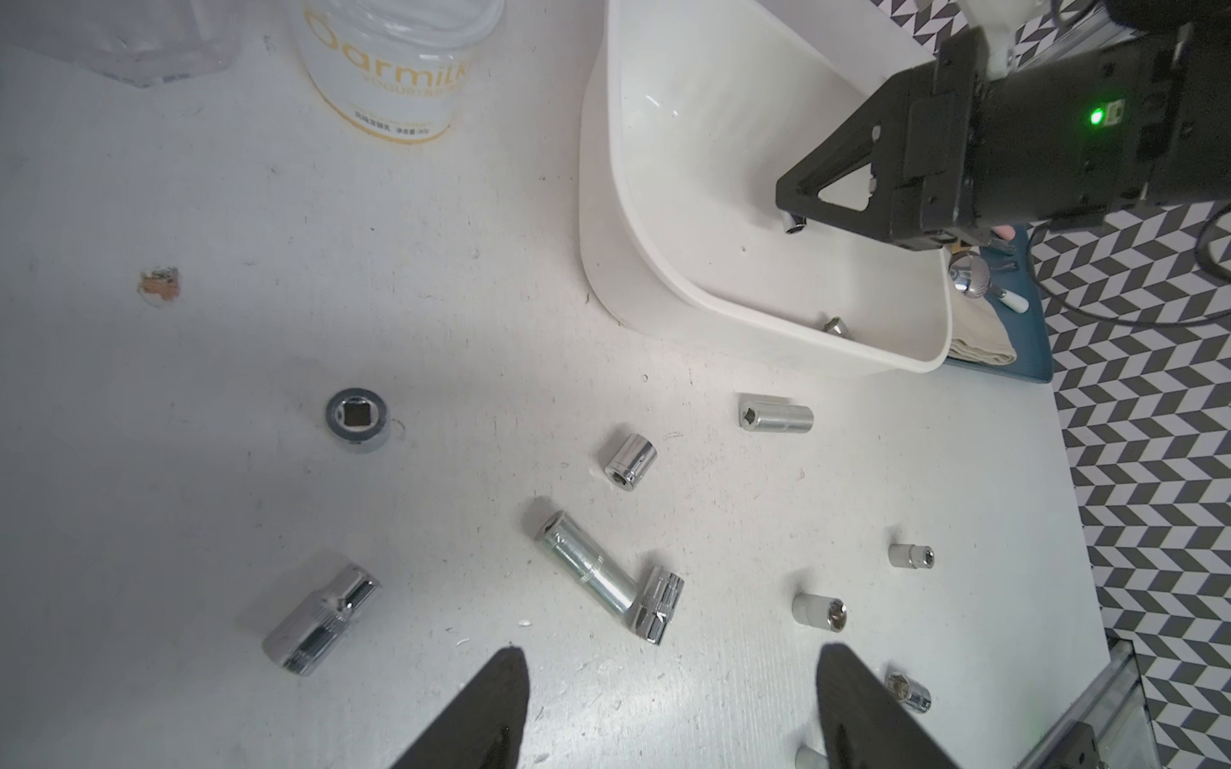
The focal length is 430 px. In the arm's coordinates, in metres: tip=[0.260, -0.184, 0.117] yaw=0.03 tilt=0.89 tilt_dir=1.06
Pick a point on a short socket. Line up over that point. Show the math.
Short socket: pixel (908, 556)
Spot straight below the gripper: (509, 591)
Error right in the picture ≈ 0.274 m
Error up in the picture ≈ 0.006 m
Picture right, in the arm's axes = (cos(yaw), sin(yaw)) = (cos(0.03), sin(0.03)) = (1.000, 0.030)
Picture up, in the arm's axes = (-sin(yaw), cos(yaw)) = (-0.030, 1.000)
Move = error right · picture right + error up · picture up = 0.274 · (1.000, 0.030) + 0.006 · (-0.030, 1.000) = (0.274, 0.014) m
Goal = tip + move = (0.260, -0.184) + (0.274, 0.014) = (0.534, -0.170) m
Length of the move = √(0.274² + 0.014²) = 0.274 m
Lined up before moving (within 0.02 m)? 0.274 ≥ 0.02, so no
